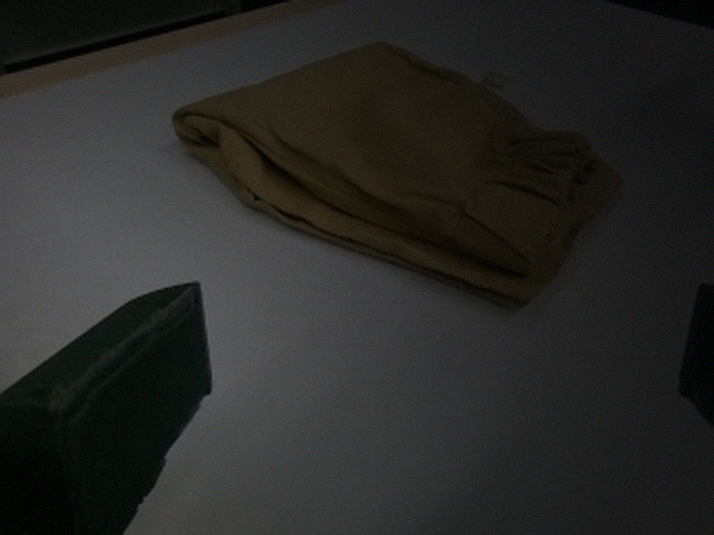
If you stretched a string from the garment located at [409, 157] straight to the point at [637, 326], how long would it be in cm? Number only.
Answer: 13.2
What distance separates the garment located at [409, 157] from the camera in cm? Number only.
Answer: 24.0
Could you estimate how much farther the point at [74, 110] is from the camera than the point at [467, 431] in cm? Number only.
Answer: 17.6
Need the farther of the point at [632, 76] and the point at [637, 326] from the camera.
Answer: point at [632, 76]
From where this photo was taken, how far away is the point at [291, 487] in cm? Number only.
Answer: 16.4
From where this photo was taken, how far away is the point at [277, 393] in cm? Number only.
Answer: 18.8
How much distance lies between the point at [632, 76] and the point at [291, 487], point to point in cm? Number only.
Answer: 40.1
